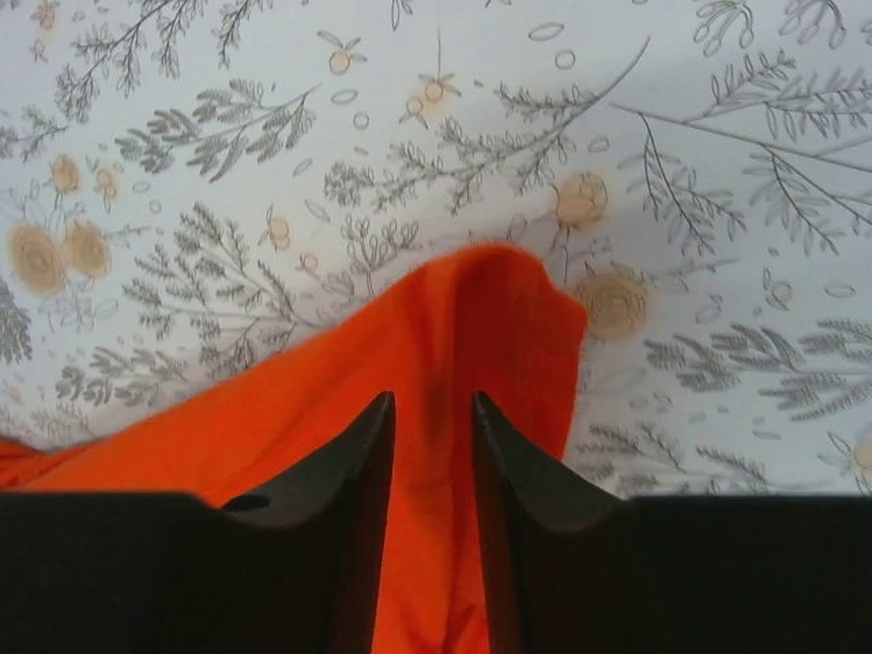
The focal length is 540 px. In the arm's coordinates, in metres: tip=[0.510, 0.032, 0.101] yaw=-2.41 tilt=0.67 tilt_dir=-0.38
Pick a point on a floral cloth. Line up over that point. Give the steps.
Floral cloth: pixel (225, 170)
Spot straight below the gripper: (495, 331)
Gap right in the image ≈ -0.123 m
Gap up in the image ≈ 0.063 m
Image right, in the arm's axes = (cos(yaw), sin(yaw)) = (cos(-2.41), sin(-2.41)) = (-0.744, -0.668)
Image up, in the arm's axes = (-sin(yaw), cos(yaw)) = (0.668, -0.744)
Move = gap right * image right + gap up * image up = -0.123 * (-0.744, -0.668) + 0.063 * (0.668, -0.744) = (0.134, 0.035) m
Target = tip + move = (0.510, 0.032) + (0.134, 0.035) = (0.644, 0.067) m
Distance to move = sqrt(0.134^2 + 0.035^2) = 0.138 m
Lined up before the move (within 0.02 m)? 0.138 >= 0.02, so no
